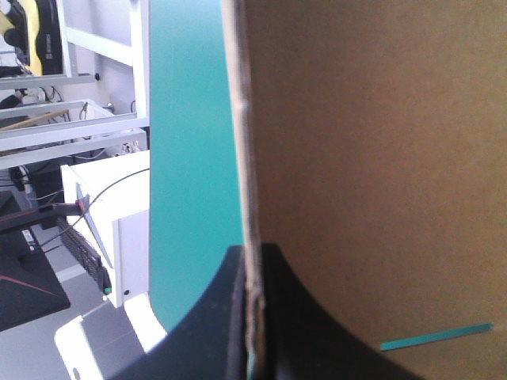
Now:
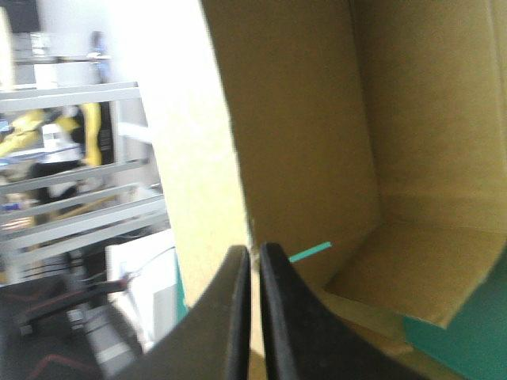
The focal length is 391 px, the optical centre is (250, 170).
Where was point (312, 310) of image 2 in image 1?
on the gripper
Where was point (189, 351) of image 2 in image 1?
on the gripper
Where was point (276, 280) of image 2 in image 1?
on the gripper
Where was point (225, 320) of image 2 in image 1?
on the gripper
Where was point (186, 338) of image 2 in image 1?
on the gripper
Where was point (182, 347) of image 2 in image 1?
on the gripper
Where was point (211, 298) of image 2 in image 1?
on the gripper
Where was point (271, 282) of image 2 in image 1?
on the gripper
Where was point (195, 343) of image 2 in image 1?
on the gripper
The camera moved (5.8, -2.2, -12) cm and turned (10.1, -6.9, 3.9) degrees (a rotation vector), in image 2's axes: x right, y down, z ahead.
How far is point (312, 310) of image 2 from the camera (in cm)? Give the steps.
Same point in image 1: it moves with the camera, so can't triangulate
Estimated depth ≈ 8.0 cm
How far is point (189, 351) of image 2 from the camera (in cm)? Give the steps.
Same point in image 1: it moves with the camera, so can't triangulate
Estimated depth ≈ 6.6 cm
